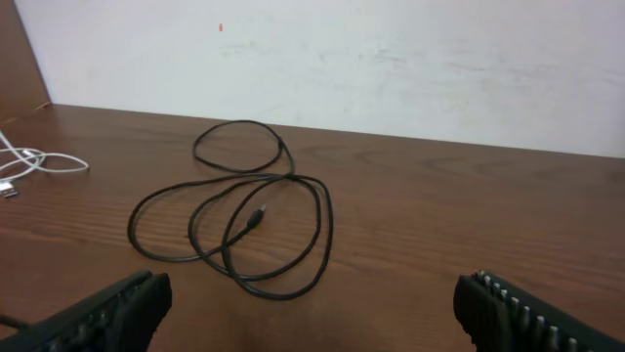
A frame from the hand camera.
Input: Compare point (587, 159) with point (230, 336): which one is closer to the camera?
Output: Point (230, 336)
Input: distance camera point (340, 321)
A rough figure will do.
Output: ~0.27 m
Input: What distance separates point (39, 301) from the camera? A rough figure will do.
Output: ~0.26 m
